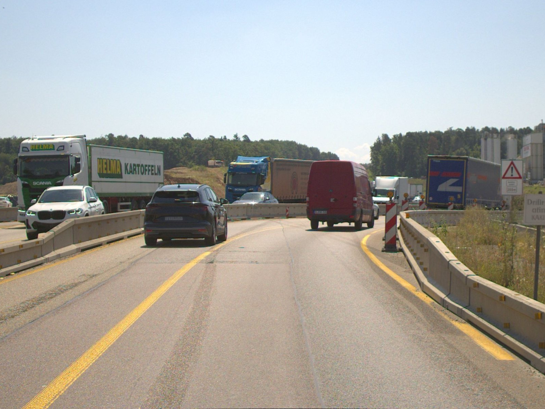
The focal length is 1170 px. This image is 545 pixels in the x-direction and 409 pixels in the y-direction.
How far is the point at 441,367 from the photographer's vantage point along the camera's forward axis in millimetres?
10008

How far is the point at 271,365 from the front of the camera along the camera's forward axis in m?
9.78

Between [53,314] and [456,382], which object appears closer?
[456,382]

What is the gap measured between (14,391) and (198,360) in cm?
200

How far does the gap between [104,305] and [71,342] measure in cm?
345

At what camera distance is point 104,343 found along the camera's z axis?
439 inches

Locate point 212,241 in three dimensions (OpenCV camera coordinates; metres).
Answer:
(-1.53, 0.94, 29.63)

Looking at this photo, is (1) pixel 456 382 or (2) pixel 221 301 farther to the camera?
(2) pixel 221 301

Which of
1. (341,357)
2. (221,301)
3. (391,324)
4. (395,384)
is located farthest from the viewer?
(221,301)

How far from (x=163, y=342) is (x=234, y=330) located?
114 cm

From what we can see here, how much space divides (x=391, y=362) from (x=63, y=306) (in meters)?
5.67

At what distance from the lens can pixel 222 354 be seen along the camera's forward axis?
1056 cm

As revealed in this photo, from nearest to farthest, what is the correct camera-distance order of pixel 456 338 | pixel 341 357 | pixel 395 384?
pixel 395 384, pixel 341 357, pixel 456 338

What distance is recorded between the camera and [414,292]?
55.8 feet

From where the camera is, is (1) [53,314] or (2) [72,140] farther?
(2) [72,140]

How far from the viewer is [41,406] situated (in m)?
8.01

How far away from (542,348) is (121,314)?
5470 millimetres

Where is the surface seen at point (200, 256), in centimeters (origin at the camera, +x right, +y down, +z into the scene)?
(-157, 112, 2531)

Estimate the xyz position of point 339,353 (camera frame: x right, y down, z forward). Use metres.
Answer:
(0.61, 1.35, 10.62)

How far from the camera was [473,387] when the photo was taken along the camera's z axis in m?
8.96

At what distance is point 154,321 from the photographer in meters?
13.0

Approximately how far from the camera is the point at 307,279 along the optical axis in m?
19.2

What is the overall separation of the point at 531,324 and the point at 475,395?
2410 millimetres
